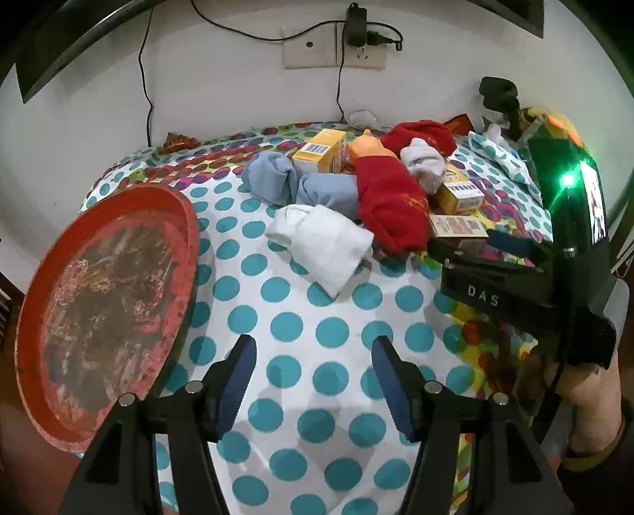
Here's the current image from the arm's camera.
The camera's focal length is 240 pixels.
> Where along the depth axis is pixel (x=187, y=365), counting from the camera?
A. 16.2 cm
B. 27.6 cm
A. 16.2 cm
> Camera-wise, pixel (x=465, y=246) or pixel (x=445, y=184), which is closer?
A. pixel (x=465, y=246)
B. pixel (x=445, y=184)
A. pixel (x=465, y=246)
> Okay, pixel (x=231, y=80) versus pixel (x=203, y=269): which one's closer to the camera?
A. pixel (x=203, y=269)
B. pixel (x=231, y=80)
A. pixel (x=203, y=269)
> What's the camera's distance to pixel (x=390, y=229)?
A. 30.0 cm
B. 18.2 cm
B. 18.2 cm
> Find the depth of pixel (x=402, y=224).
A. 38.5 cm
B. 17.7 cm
B. 17.7 cm
